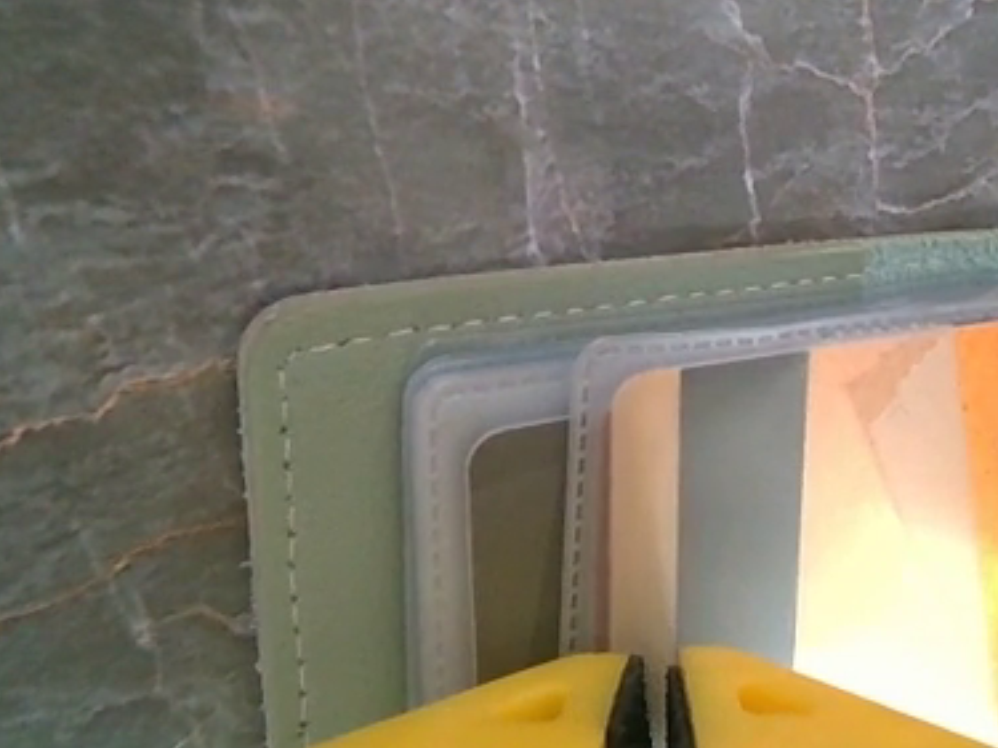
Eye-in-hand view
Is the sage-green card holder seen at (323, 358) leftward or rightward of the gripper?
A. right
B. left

B

